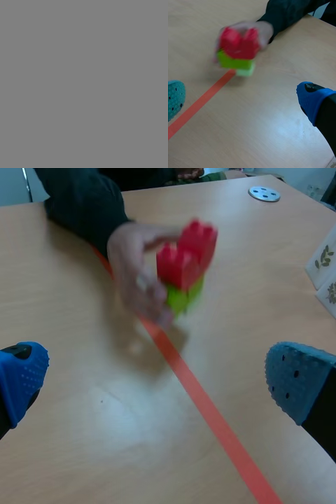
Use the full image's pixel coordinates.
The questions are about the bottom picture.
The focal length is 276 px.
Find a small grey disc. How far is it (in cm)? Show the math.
Location: (264, 194)
Endpoints: (248, 190), (279, 196)
Apparent size = √((279 - 248)² + (196 - 190)²) = 32 px
Real size ≈ 6.9 cm
Distance = focal length × real size / apparent size = 276 × 6.9 / 32 = 59.5 cm
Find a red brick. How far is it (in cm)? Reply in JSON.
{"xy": [188, 255], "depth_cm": 26.3}
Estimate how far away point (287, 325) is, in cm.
37.0
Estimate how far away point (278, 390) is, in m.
0.100
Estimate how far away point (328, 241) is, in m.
0.408
